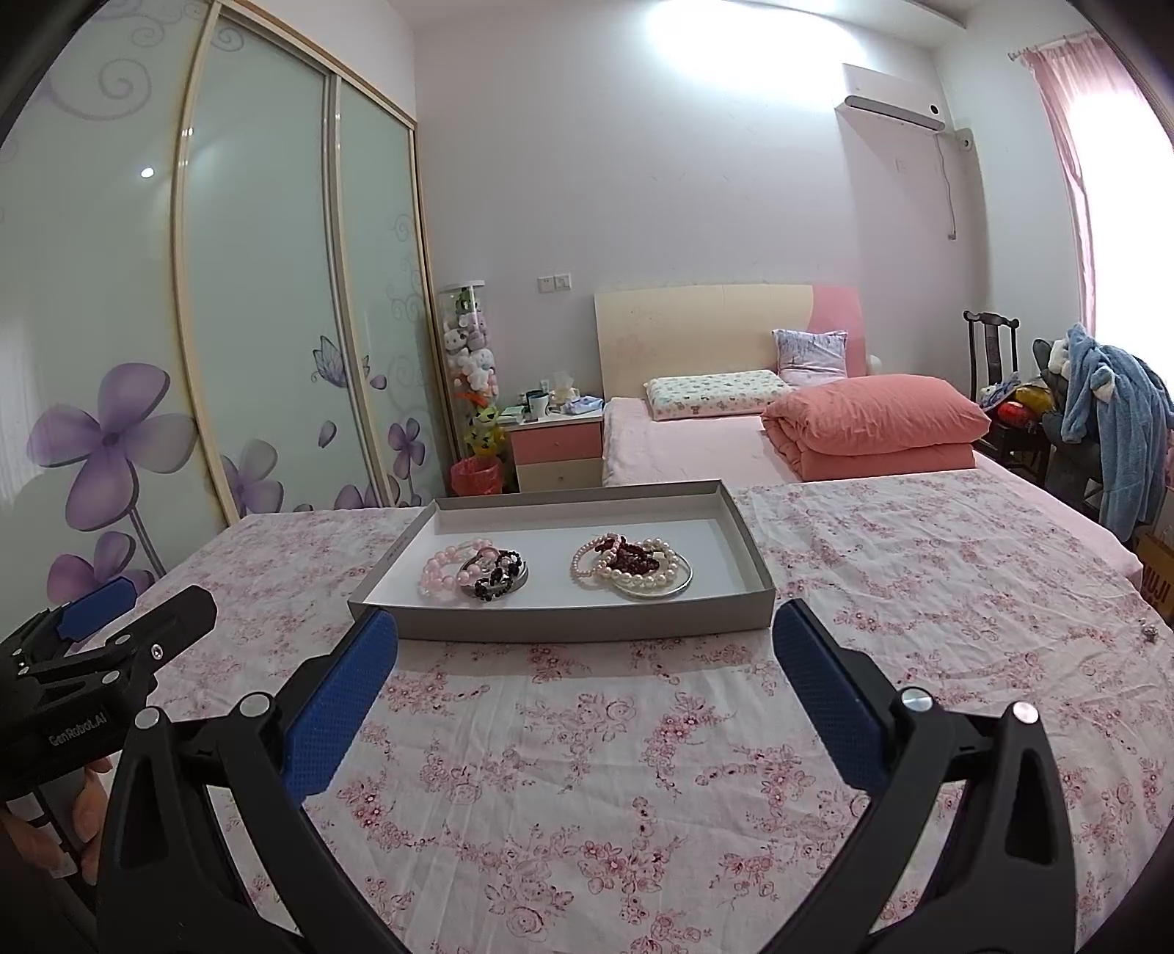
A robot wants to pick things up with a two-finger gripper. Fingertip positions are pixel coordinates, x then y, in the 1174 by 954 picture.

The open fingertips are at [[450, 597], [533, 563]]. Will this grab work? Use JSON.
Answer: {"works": true}

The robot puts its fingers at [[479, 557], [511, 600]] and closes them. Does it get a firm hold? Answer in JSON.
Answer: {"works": false, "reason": "blocked"}

